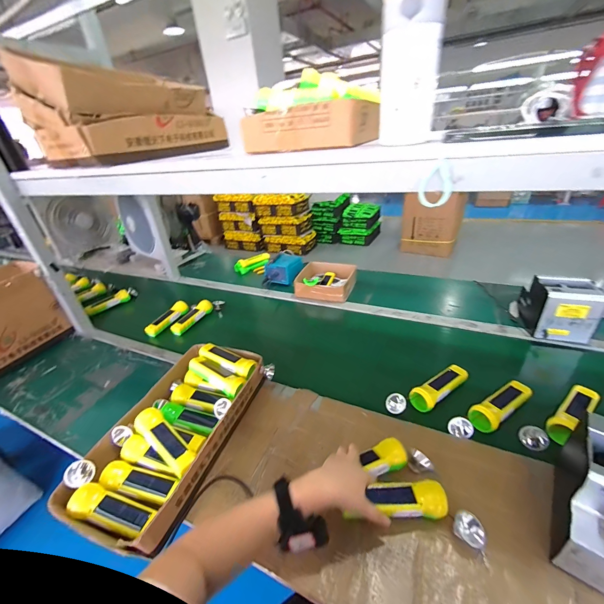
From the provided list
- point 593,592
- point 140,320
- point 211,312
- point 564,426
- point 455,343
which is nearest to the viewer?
point 593,592

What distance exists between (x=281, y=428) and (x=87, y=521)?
357 mm

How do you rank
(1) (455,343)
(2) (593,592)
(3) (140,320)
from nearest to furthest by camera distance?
(2) (593,592) → (1) (455,343) → (3) (140,320)

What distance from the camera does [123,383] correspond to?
2.679 ft

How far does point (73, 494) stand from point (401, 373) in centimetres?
85.8

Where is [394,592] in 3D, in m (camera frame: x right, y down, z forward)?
(0.129, 0.406, 0.409)

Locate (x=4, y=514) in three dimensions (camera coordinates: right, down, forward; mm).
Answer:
(-1125, 804, 1106)

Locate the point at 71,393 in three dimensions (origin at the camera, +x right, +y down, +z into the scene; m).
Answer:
(-0.627, 0.249, 0.793)

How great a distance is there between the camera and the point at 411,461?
54.3 centimetres

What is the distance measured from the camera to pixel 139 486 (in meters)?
0.524

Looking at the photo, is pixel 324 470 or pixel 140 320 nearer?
pixel 324 470

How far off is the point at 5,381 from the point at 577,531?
1329mm

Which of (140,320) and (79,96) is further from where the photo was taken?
(140,320)

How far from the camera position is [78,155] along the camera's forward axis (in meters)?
0.605

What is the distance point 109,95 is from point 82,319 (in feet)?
2.426

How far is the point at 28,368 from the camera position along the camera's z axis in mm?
895

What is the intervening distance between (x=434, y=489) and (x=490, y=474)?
11.8 centimetres

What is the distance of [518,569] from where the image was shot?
41.4 centimetres

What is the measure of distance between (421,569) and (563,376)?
2.339 ft

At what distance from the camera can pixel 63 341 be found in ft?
3.244

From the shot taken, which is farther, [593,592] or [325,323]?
[325,323]

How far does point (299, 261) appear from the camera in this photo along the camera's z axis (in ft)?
4.184

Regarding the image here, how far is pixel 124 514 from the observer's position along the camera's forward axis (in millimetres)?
483
